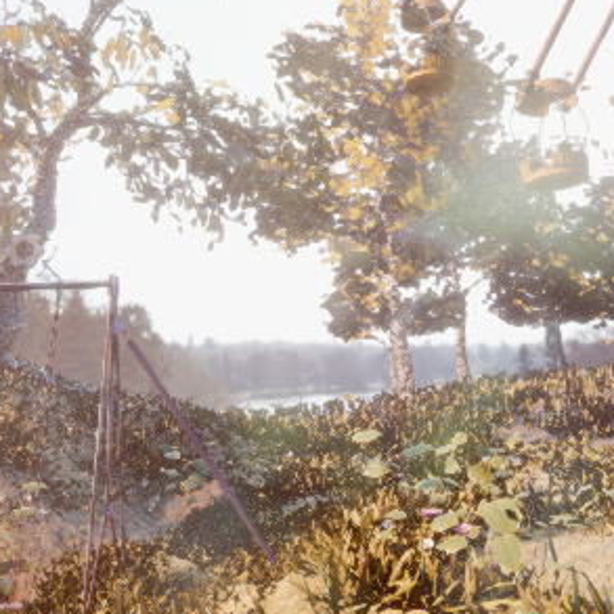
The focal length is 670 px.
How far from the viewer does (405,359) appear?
161 feet

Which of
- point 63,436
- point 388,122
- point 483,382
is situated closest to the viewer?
point 63,436

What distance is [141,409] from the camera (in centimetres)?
2791

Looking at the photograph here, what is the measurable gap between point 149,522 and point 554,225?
35.6 metres

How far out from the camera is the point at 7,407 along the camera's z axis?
995 inches

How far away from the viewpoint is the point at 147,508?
23.3m

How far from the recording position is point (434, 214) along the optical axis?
4960 cm

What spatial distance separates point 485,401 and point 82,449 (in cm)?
2494

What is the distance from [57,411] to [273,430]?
29.0 ft

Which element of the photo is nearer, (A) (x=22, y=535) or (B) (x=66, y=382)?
(A) (x=22, y=535)

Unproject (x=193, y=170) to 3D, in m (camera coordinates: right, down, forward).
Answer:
(-6.09, -7.80, 37.81)

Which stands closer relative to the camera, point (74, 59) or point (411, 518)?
point (411, 518)

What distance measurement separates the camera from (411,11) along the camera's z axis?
65.7 ft

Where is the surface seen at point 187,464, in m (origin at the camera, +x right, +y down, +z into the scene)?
(-3.94, 5.28, 24.52)

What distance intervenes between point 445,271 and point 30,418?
43.5 m

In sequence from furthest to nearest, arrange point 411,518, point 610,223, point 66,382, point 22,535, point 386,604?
1. point 610,223
2. point 66,382
3. point 22,535
4. point 411,518
5. point 386,604

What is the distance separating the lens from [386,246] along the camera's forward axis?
5146 centimetres

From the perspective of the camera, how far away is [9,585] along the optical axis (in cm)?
1257

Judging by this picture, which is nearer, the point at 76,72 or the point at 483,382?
the point at 76,72

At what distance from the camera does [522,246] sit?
4662 cm

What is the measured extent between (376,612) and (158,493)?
1341 centimetres

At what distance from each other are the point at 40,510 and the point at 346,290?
36.2 m

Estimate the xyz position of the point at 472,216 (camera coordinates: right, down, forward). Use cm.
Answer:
(1232, -676, 4762)
